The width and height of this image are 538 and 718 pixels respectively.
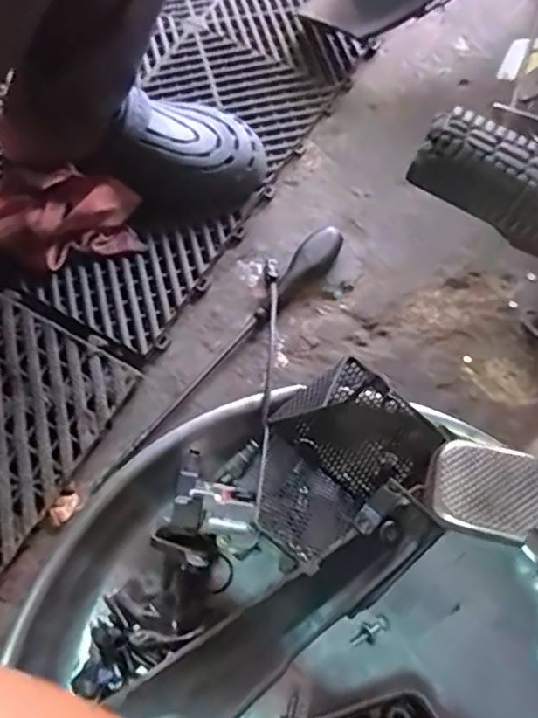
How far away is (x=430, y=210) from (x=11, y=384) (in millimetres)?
457

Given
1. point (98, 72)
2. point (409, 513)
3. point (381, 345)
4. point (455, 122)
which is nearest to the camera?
point (455, 122)

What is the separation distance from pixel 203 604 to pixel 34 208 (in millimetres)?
393

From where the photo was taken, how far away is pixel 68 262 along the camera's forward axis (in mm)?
595

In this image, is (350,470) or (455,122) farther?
(350,470)

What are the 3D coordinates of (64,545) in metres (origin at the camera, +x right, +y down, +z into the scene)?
(-0.176, 0.160, 0.524)

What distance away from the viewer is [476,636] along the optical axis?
47.7cm

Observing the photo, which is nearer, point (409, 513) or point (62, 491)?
point (409, 513)

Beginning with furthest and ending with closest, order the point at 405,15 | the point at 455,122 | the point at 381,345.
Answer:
the point at 405,15
the point at 381,345
the point at 455,122

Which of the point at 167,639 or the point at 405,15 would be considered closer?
the point at 167,639

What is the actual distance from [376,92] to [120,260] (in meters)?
0.377

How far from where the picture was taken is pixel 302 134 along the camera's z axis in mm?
679

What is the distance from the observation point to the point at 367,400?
0.504 meters

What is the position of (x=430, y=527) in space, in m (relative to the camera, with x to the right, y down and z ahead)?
(0.119, 0.124, 0.439)

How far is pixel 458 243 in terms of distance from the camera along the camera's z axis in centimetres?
62.8

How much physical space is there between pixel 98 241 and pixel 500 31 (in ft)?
1.908

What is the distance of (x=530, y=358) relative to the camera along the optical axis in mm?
575

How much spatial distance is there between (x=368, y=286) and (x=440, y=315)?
7.9 cm

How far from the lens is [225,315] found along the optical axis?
1.946ft

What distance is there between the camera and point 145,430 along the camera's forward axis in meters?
0.553

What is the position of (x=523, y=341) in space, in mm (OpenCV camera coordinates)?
(253, -17, 584)

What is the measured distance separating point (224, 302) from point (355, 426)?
184 millimetres

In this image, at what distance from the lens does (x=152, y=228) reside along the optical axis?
61.7cm
